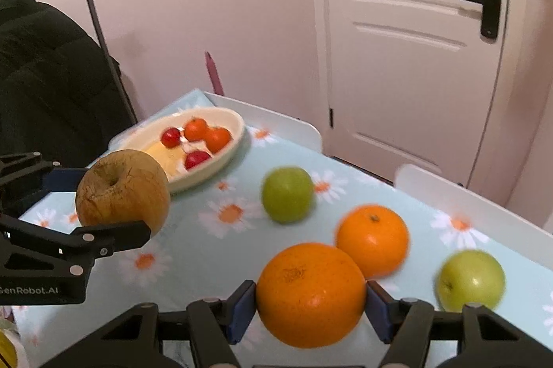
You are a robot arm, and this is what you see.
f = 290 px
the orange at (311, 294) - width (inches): 1.9
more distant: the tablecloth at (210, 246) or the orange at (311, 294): tablecloth
